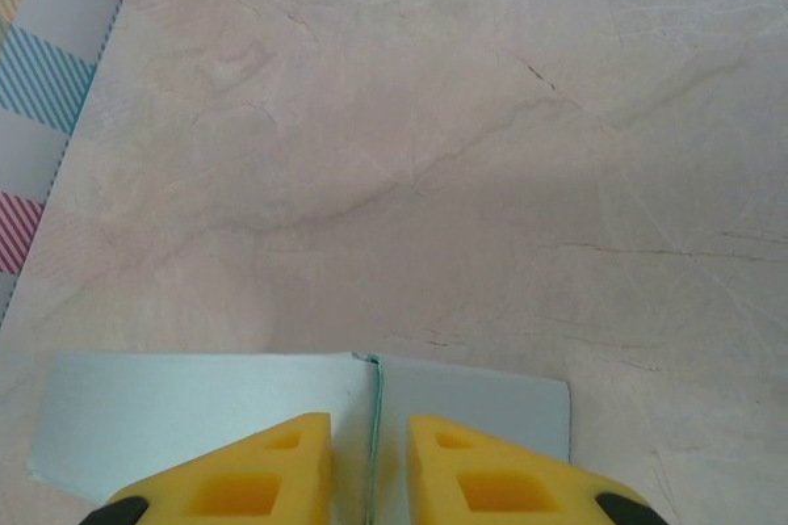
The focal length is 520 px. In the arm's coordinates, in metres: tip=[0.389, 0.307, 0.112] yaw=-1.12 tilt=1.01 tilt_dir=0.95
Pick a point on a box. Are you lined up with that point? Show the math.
Box: at (184, 410)
Where the gripper would land if lowered vertically: (369, 441)
Gap right in the picture ≈ -0.060 m
Gap up in the picture ≈ 0.009 m
Picture right, in the arm's axes = (cos(yaw), sin(yaw)) = (cos(-1.12), sin(-1.12)) = (0.436, -0.900)
Picture up, in the arm's axes = (-sin(yaw), cos(yaw)) = (0.900, 0.436)
Move = gap right × picture right + gap up × picture up = -0.060 × (0.436, -0.900) + 0.009 × (0.900, 0.436) = (-0.018, 0.058) m
Target = tip + move = (0.389, 0.307) + (-0.018, 0.058) = (0.371, 0.365) m
Length of the move = √((-0.018)² + 0.058²) = 0.061 m
Lined up (within 0.02 m)? 0.061 ≥ 0.02, so no
